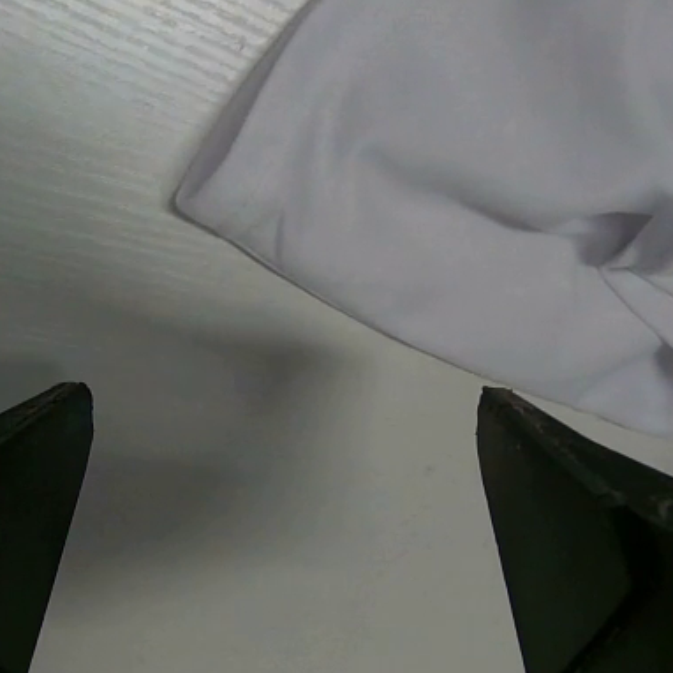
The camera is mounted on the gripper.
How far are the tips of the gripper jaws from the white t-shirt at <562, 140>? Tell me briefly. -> Around 4.5 in to the white t-shirt at <562, 140>.
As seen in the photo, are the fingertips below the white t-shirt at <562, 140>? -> Yes.
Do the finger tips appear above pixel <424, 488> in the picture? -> Yes.
